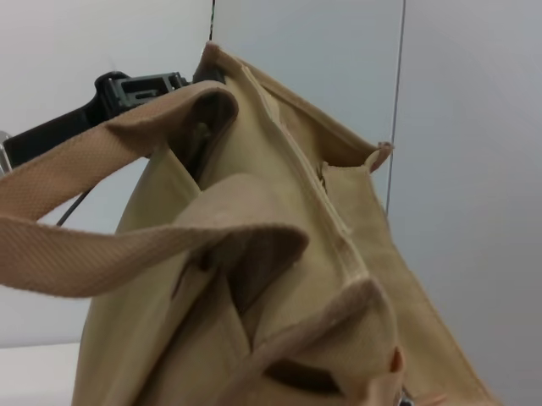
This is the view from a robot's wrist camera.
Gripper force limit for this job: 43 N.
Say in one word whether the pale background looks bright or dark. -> Bright
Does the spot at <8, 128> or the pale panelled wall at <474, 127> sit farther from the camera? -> The spot at <8, 128>.
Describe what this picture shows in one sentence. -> A tan fabric item that looks like a bag, with wide straps and a dark gripper-like part at the upper left, is seen up close in front of a pale panelled surface.
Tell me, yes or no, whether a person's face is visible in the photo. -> No, there is no person's face visible in the photo.
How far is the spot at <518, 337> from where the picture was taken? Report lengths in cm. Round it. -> The camera is 52 cm from the spot at <518, 337>.
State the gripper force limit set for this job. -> 43 N
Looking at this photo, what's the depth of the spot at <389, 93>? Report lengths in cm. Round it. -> That's 65 cm.
